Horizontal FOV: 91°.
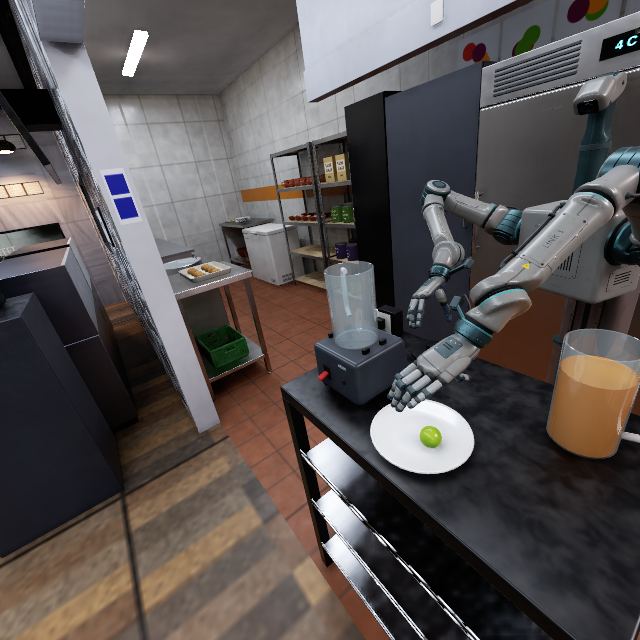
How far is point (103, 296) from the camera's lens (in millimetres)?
5228

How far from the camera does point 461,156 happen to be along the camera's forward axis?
182.0cm

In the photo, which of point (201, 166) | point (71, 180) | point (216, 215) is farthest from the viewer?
point (216, 215)

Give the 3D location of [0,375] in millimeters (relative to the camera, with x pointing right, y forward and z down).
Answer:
(-1371, 1344, 238)

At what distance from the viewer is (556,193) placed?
4.900 ft

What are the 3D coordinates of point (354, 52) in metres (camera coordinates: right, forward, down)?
(0.223, 2.026, -1.731)

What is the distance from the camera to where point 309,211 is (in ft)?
14.997

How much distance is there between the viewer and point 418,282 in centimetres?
240.4

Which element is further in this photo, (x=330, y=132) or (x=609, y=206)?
(x=330, y=132)

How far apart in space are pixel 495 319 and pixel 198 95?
6599mm

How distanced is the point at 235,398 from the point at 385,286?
1541 millimetres

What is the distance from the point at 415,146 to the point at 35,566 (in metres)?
3.051

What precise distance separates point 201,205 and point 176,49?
2.483 meters

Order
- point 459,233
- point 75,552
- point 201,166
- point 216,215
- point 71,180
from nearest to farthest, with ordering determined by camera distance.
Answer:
point 75,552
point 459,233
point 71,180
point 201,166
point 216,215

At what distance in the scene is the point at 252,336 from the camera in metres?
3.375

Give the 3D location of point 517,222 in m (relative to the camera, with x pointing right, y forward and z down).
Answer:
(0.655, 1.037, -0.323)

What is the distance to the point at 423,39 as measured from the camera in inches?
65.61

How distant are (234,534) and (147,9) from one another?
4140 mm

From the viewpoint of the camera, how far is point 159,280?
1731 mm

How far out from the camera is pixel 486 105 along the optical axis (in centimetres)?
159.9

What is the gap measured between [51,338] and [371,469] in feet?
6.108

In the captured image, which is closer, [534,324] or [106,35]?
[534,324]

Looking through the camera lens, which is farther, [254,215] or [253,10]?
[254,215]
